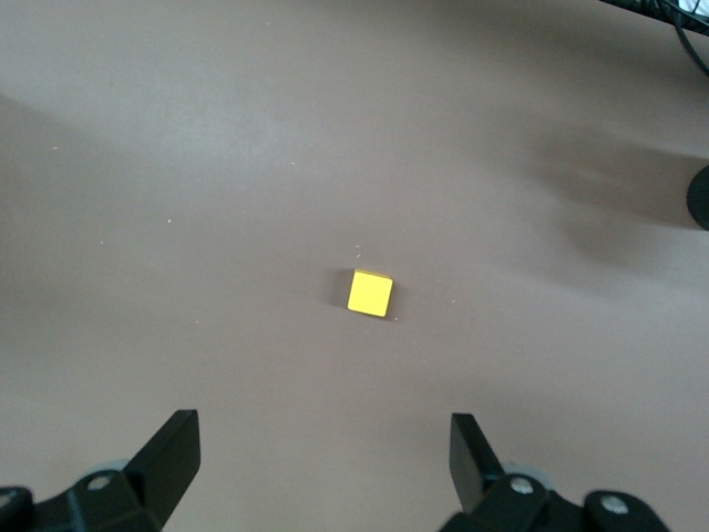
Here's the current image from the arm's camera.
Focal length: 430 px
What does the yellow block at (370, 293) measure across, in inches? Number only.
2.0
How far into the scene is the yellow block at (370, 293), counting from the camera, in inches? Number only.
22.3
